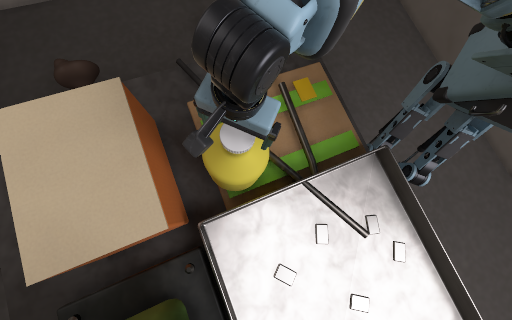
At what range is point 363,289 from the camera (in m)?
0.59

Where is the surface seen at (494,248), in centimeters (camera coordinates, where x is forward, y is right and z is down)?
(147.9, 162.7, 60.4)

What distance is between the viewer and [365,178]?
0.68 m

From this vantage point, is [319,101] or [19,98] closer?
[319,101]

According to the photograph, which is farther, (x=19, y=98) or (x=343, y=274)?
(x=19, y=98)

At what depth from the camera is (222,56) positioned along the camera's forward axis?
0.18 metres

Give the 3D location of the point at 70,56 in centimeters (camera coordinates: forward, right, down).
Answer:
(145.9, -124.8, -69.6)

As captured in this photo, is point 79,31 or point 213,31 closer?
point 213,31

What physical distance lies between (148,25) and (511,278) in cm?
305.2

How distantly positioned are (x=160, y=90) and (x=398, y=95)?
5.703ft

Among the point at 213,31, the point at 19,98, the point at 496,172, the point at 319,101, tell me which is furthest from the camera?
the point at 496,172

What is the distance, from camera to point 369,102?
5.368ft

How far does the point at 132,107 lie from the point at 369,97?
1.67 m

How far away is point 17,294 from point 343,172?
93.0cm

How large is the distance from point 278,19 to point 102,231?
1.459 ft

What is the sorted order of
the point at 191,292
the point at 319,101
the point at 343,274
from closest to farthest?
the point at 191,292 < the point at 343,274 < the point at 319,101

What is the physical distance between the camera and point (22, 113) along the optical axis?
429 mm

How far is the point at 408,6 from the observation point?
1.86 meters

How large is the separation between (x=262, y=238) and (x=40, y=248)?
1.474 feet

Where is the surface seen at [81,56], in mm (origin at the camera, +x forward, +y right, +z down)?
(1467, -1181, -701)

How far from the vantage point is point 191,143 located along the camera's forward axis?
0.824 ft

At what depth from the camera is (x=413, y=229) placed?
2.175 ft

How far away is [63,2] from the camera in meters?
1.54
